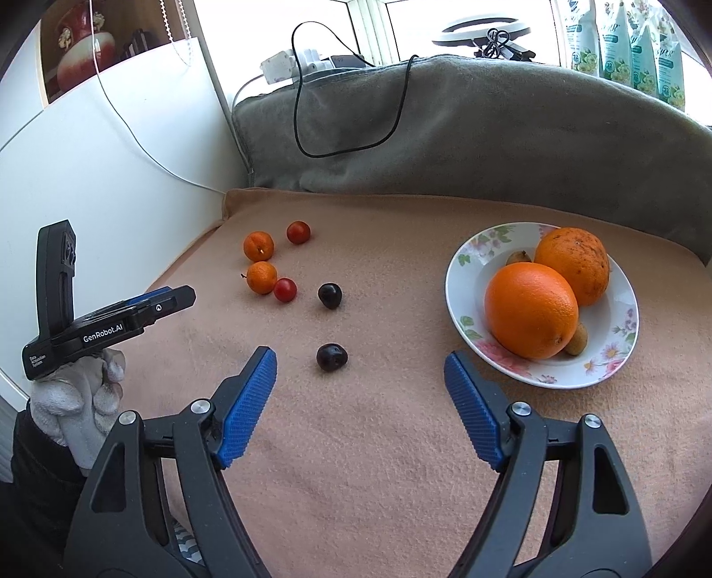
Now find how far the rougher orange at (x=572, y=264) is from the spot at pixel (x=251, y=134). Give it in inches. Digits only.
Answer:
19.7
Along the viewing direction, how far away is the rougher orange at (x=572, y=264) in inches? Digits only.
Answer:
6.2
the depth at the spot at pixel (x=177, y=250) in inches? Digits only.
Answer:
16.1
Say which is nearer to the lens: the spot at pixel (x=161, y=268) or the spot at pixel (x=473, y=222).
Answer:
spot at pixel (x=473, y=222)
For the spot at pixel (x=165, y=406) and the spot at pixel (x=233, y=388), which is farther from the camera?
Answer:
spot at pixel (x=165, y=406)
